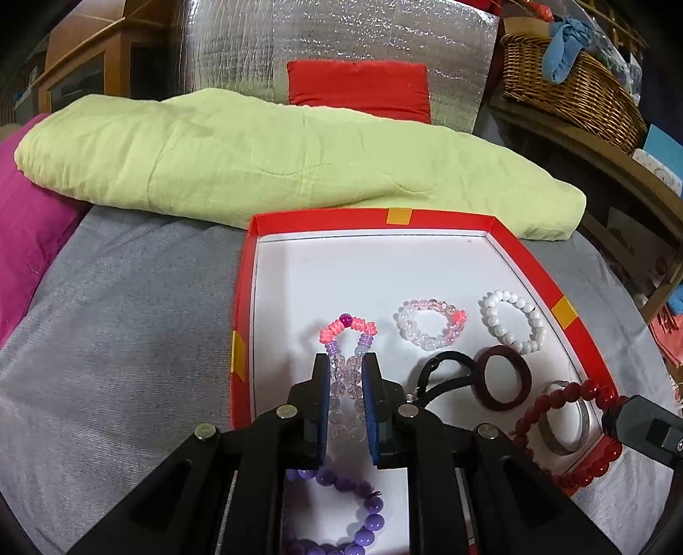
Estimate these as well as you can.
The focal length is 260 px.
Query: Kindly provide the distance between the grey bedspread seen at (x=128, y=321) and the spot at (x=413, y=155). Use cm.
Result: 32.9 cm
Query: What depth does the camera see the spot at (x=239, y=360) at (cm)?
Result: 12.3 cm
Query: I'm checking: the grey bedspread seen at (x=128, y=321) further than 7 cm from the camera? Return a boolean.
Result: true
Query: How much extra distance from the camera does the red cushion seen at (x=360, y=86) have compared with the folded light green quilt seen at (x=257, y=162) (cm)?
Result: 37.0 cm
